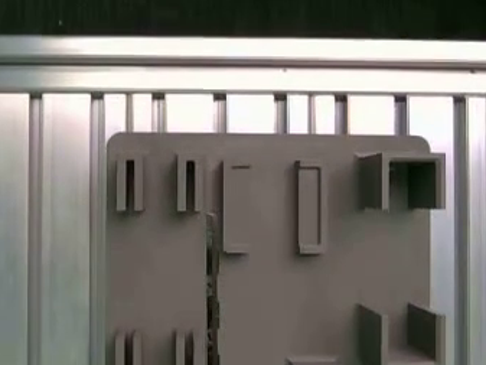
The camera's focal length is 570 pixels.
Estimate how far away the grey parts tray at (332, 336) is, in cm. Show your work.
Real size: about 19.7 cm
Edge pixels: (107, 308), (432, 312)
Apparent size = sqrt((432 - 107)^2 + (312 - 308)^2) = 325 px
Depth = focal length * real size / apparent size = 570 * 19.7 / 325 = 34.6 cm
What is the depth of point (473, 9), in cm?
121.1
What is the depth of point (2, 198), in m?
0.367
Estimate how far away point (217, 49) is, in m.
0.371
